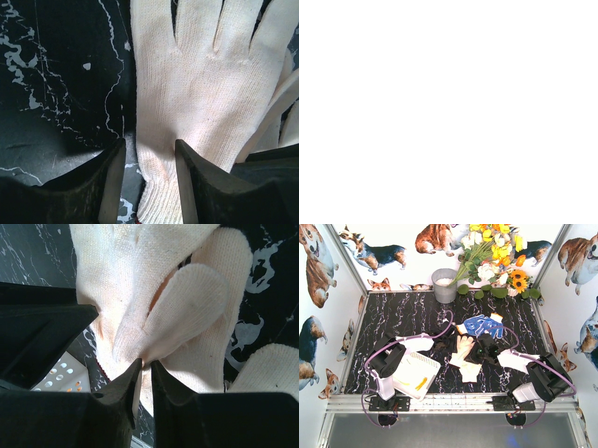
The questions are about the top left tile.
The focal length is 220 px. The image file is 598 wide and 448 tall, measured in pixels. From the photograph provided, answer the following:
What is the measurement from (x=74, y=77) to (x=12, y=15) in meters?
0.041

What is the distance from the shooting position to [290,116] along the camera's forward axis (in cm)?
19.8

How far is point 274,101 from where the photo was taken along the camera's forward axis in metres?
0.160

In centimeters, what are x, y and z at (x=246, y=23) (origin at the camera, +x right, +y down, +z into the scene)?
(6.5, -5.9, 14.4)

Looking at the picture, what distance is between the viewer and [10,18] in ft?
0.350

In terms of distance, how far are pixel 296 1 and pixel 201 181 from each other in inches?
6.12

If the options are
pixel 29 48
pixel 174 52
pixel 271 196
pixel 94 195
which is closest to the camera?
pixel 271 196

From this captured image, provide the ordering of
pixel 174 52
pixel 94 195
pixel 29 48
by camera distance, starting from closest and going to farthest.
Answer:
pixel 94 195 < pixel 29 48 < pixel 174 52

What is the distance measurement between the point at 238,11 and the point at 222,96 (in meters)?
0.056

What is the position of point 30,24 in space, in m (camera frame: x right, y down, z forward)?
(-0.060, -0.044, 0.110)

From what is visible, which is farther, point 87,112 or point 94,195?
point 87,112

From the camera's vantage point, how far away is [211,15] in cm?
13.5

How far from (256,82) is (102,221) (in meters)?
0.130

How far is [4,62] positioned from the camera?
0.368 ft

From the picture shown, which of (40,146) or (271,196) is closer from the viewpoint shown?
(271,196)

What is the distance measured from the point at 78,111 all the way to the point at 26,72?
0.036m

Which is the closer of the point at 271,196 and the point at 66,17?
the point at 271,196

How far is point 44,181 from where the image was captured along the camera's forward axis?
142 mm

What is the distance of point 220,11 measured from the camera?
137 mm

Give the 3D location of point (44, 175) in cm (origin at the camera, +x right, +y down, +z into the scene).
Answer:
(-6.9, 4.2, 14.0)

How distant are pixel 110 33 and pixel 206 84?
2.81 inches

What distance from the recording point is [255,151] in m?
0.188

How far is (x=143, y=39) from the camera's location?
0.128 meters
